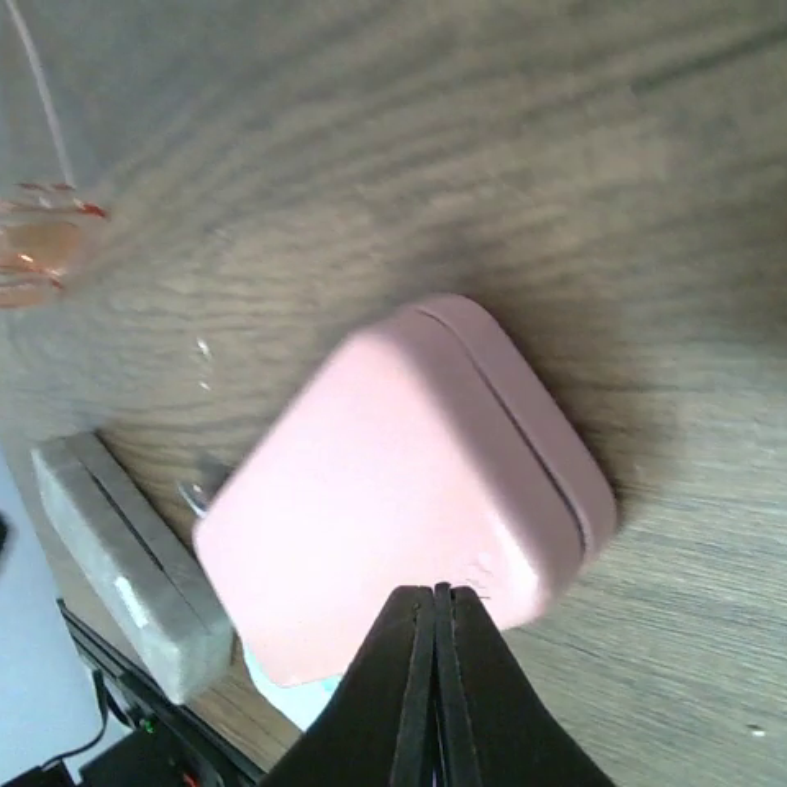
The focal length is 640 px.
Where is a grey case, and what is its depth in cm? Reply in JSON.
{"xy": [140, 569], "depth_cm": 32.3}
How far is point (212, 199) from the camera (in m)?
0.209
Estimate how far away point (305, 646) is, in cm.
19.7
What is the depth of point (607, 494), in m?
0.130
